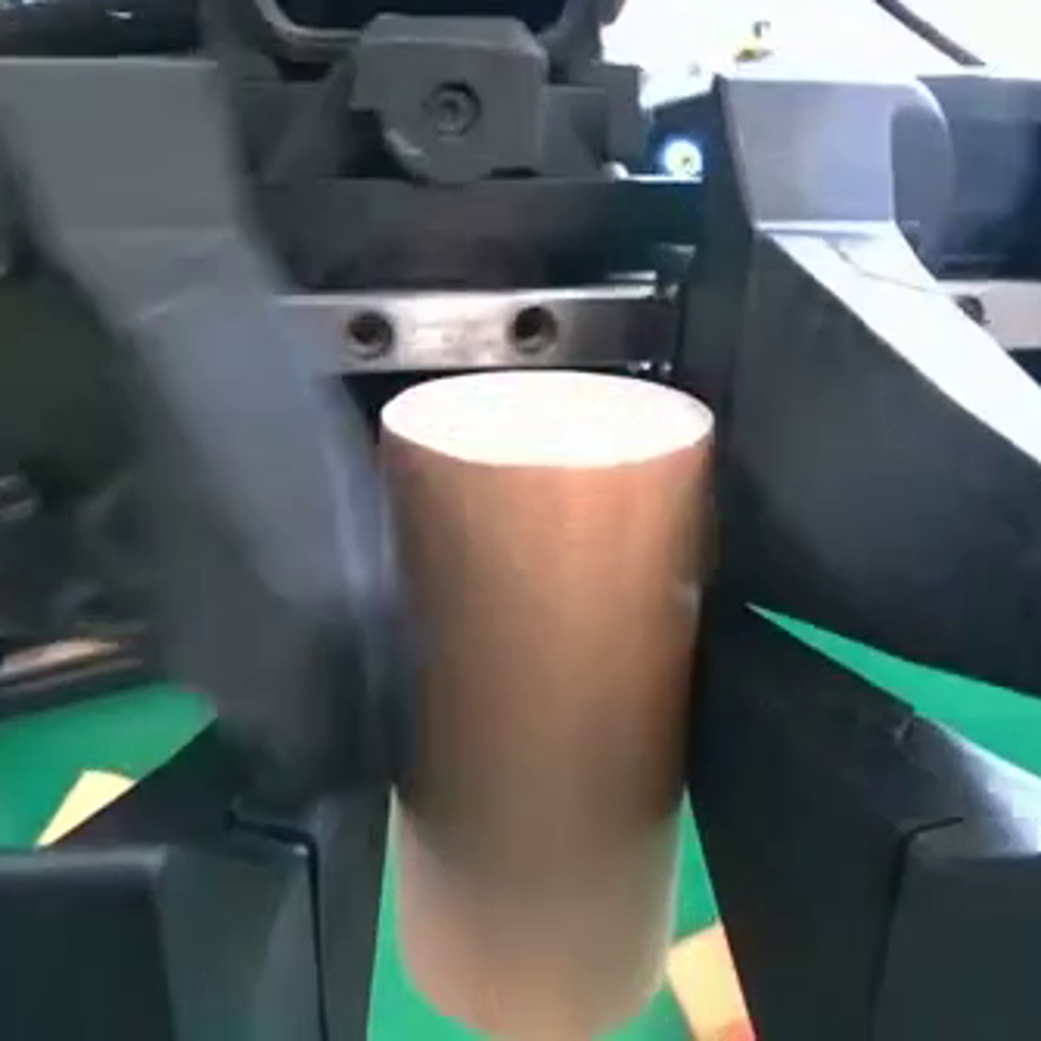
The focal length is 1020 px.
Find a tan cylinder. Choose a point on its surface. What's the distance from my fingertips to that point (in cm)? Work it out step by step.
Where the fingertips would meet: at (557, 650), depth ≈ 10.9 cm
Tan cylinder: at (529, 669), depth ≈ 8.8 cm
Ahead = object depth − fingertip depth = 8.8 − 10.9 = -2.1 cm
Right of the fingertips ≈ -0.4 cm
Down from the fingertips ≈ -0.2 cm
Total distance = √(ahead² + right² + down²) = √((-2.1)² + (-0.4)² + (-0.2)²) = 2.1 cm
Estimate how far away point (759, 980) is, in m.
0.086
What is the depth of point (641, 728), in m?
0.092
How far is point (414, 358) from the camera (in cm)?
12.2
